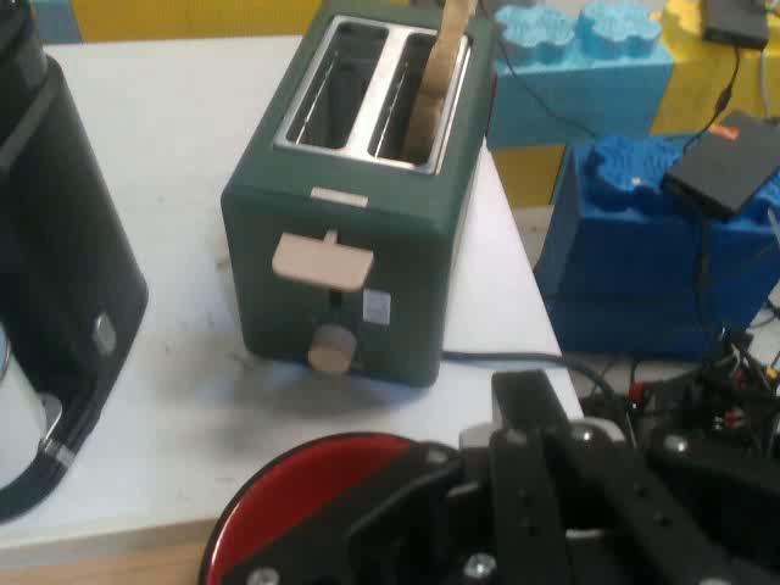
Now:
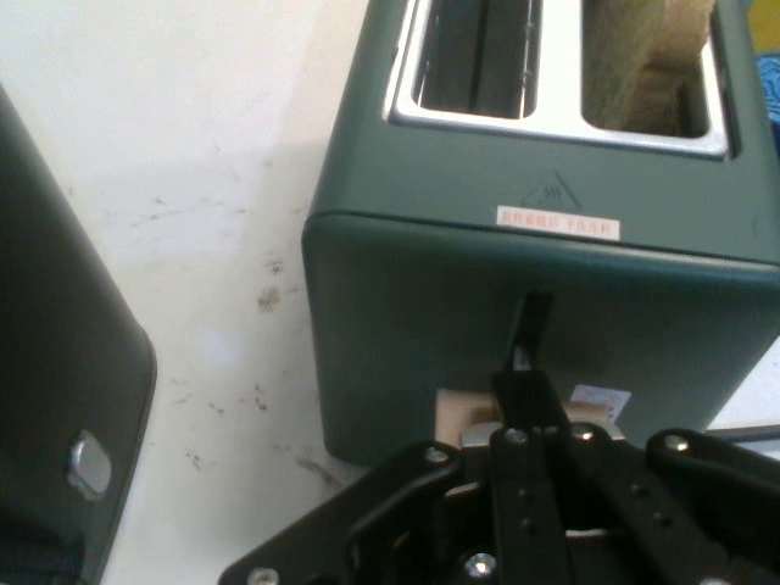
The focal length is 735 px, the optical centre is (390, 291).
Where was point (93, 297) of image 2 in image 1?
[115, 239]
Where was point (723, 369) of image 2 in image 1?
[426, 279]
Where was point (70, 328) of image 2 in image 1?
[101, 251]
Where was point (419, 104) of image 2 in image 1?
[294, 142]
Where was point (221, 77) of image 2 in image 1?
[212, 122]
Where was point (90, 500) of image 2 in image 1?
[102, 354]
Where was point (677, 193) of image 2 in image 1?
[400, 188]
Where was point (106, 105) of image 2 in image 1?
[132, 135]
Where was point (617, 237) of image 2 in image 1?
[365, 205]
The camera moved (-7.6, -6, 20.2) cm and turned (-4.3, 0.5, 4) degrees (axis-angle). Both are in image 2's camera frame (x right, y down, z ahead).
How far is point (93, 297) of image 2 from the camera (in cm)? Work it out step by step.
Same point in image 1: (115, 239)
Lens distortion: small
Corrected for the turn = (115, 239) rotated by (4.3, -0.5, -4) degrees = (101, 203)
Shift in y = 203 - 297 = -94 px
Pixels from centre = 203 - 291 = -88 px
Depth = (focal length · move down - pixels from centre · move ahead) / shift = (735 · (-6) - (-88) · 20.2) / (-94) = (-4410 - (-1777.6)) / (-94) = -2632.4 / (-94) = 28.0 cm
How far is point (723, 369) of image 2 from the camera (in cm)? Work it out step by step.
Same point in image 1: (426, 279)
Lens distortion: small
Corrected for the turn = (426, 279) rotated by (4.3, -0.5, -4) degrees = (417, 221)
Shift in x = 417 - 723 = -306 px
Pixels from centre = 417 - 390 = 27 px
Depth = (focal length · move right - pixels from centre · move ahead) / shift = (735 · (-7.6) - 27 · 20.2) / (-306) = (-5586 - 545.4) / (-306) = -6131.4 / (-306) = 20.0 cm
